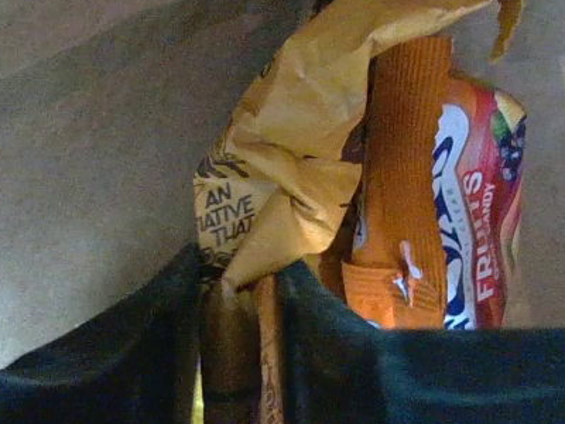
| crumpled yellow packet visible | YES |
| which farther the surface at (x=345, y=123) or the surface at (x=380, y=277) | the surface at (x=380, y=277) |
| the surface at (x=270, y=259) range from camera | 12.7 cm |
